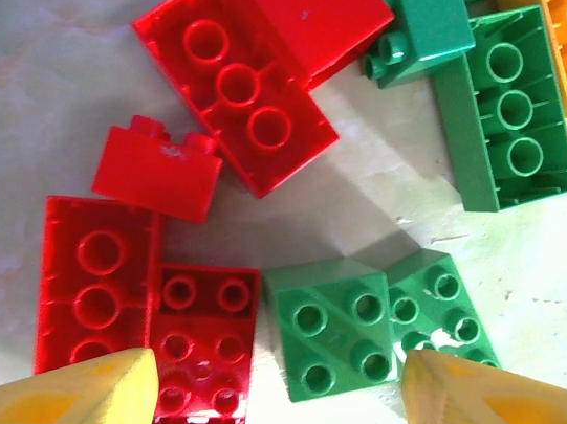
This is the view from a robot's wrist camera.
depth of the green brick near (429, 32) 4.8 inches
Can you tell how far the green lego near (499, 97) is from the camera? 5.3 inches
